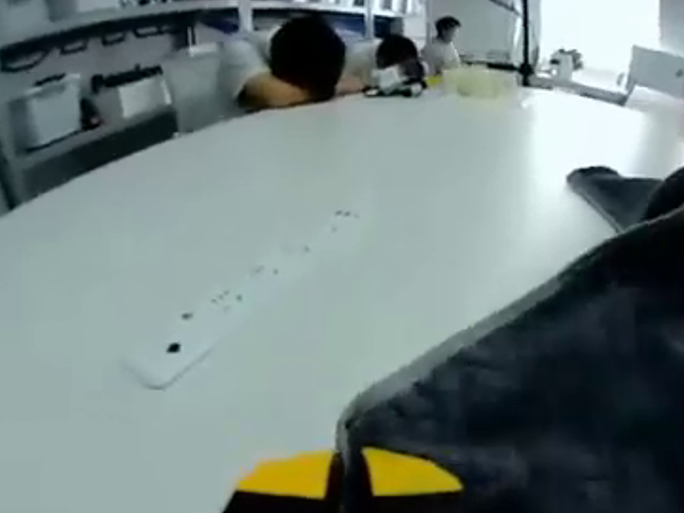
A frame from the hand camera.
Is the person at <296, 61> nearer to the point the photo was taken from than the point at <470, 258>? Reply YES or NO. NO.
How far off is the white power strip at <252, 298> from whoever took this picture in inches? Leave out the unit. 12.4
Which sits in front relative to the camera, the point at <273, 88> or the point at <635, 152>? point at <635, 152>
